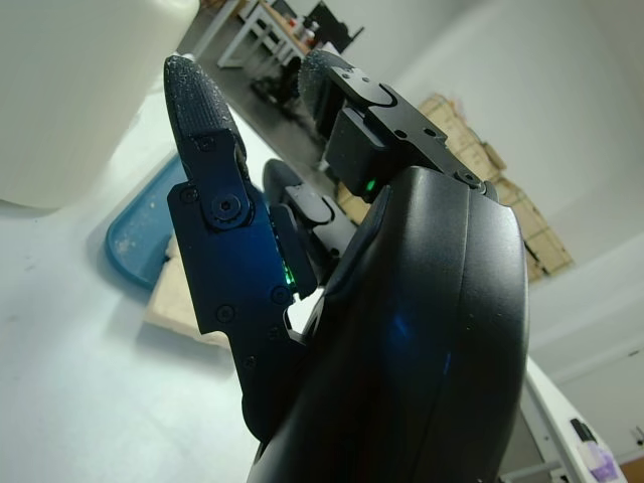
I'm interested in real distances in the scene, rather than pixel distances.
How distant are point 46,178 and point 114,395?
144mm

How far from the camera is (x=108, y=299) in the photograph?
0.690 feet

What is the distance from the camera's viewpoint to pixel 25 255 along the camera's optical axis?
190 millimetres

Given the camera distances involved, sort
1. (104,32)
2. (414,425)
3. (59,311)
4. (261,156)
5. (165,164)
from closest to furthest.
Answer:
(414,425) < (104,32) < (59,311) < (165,164) < (261,156)

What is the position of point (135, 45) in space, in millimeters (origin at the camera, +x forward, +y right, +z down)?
(155, -91, -99)

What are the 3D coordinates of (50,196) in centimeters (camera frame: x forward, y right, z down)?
(20.4, -17.8, -2.7)

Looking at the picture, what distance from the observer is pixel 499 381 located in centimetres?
5.3

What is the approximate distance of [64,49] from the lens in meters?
0.147

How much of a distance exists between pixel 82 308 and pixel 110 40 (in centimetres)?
16.0

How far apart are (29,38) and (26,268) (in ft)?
0.432

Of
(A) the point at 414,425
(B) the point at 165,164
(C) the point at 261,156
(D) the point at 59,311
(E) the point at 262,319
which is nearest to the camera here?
(A) the point at 414,425

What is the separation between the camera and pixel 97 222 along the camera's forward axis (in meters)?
0.239

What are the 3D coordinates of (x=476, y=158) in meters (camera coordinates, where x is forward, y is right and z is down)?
(2.975, 1.633, -0.769)

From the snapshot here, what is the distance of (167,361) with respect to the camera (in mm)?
215

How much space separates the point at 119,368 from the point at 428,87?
3946 mm

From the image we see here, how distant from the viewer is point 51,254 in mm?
202

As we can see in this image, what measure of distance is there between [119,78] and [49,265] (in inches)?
5.09

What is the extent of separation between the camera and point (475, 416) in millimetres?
51

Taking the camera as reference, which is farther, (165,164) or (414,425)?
(165,164)

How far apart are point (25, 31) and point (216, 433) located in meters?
0.257

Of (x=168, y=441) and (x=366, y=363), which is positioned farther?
(x=168, y=441)

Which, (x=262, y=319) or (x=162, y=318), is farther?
(x=162, y=318)

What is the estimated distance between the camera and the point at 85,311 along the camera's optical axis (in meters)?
0.195
